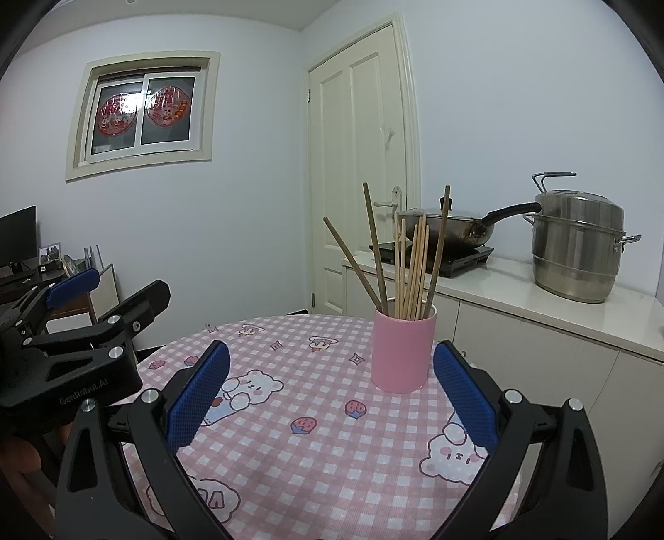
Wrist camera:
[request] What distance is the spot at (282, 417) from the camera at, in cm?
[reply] 26.4 centimeters
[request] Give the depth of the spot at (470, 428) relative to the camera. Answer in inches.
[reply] 2.8 inches
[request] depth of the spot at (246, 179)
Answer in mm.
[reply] 1563 millimeters
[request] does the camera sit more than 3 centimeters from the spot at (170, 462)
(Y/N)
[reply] Y
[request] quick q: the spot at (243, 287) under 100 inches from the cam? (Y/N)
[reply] Y
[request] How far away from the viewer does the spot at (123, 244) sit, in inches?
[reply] 46.4 inches
